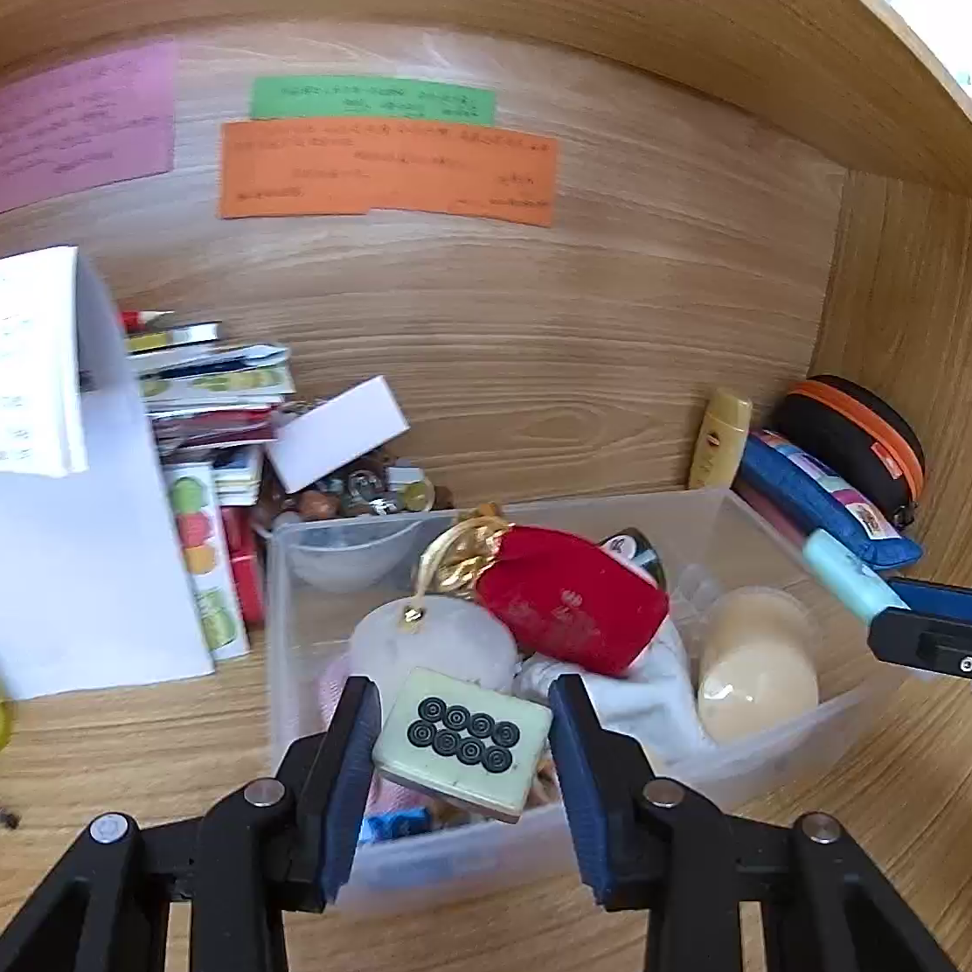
which direction does the yellow bottle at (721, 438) have to move sideways to be centered in the pic? left
Would a person carrying the white paper at (362, 418) over to the yellow bottle have to move it toward the right or the left side of the photo? right
Is the white paper at (362, 418) closer to the camera or farther from it than the yellow bottle? closer
